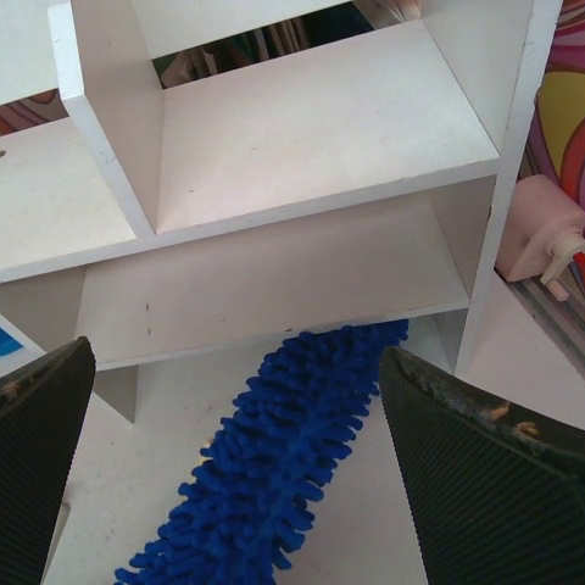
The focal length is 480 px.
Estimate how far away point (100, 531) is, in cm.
43.5
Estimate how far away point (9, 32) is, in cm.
30.3
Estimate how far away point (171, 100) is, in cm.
33.8
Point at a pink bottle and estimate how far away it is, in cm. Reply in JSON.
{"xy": [544, 226], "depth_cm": 41.8}
